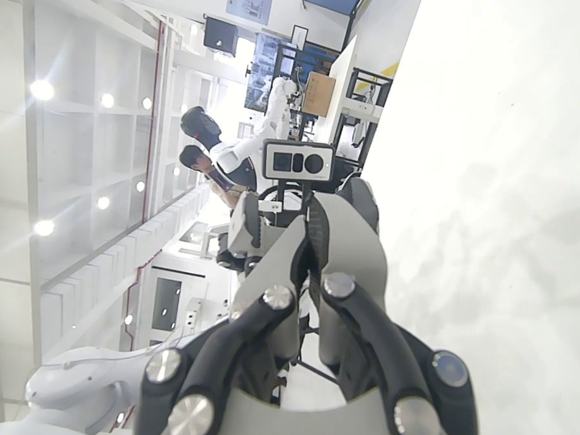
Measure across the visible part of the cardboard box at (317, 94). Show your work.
Real size ~ 22.6 cm
Edges: (313, 114), (322, 75)
Apparent size = sqrt((322 - 313)**2 + (114 - 75)**2) = 40 px
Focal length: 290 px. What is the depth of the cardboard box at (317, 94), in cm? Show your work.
Depth = focal length * real size / apparent size = 290 * 22.6 / 40 = 163.8 cm
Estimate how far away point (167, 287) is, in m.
5.384
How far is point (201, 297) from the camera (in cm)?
535.8
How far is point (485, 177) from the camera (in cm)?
27.2
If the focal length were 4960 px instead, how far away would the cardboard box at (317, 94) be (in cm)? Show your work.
Depth = focal length * real size / apparent size = 4960 * 22.6 / 40 = 2802.4 cm
